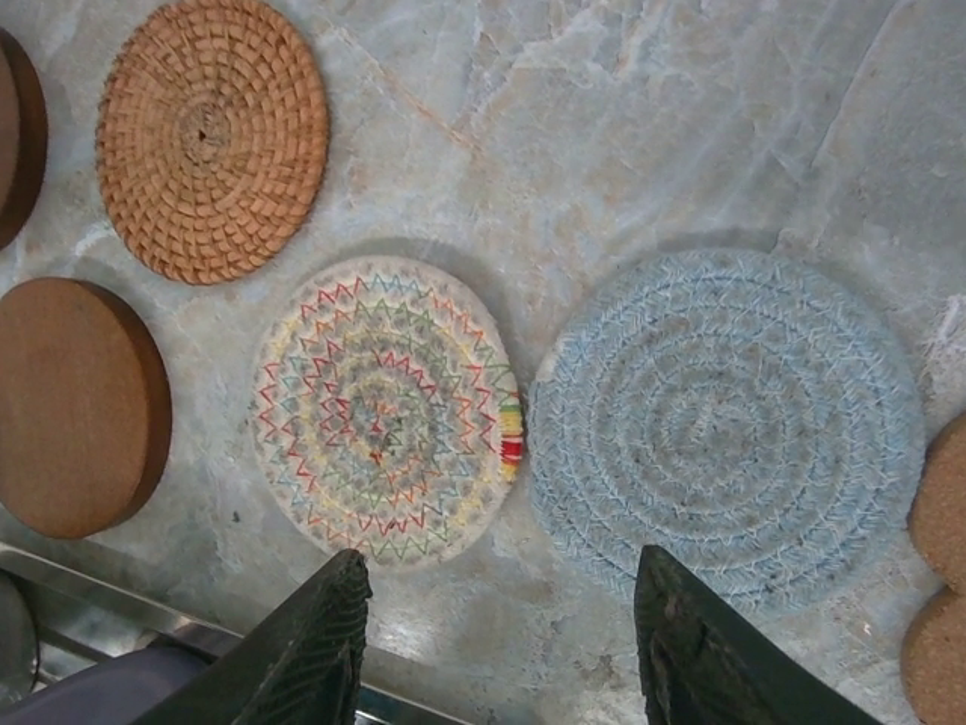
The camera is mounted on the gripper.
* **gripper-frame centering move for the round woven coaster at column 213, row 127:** Left 11 cm; up 6 cm.
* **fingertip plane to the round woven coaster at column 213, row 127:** 16 cm.
